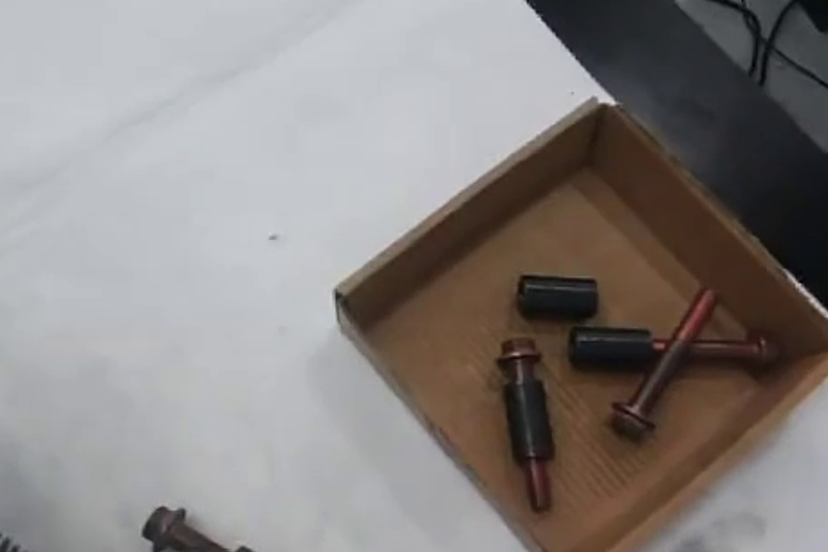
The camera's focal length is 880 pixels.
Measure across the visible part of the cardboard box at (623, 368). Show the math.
Real size: about 16.0 cm
Endpoints: (471, 187), (716, 479)
Apparent size = sqrt((716 - 471)^2 + (479 - 187)^2) = 381 px
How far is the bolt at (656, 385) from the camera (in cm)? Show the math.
Real size: about 7.4 cm
Endpoints: (620, 434), (716, 305)
Apparent size = sqrt((716 - 620)^2 + (434 - 305)^2) = 161 px
Depth = focal length * real size / apparent size = 880 * 7.4 / 161 = 40.4 cm
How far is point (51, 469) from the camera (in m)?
0.367
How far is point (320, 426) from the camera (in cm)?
38.5
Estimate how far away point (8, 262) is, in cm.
39.0
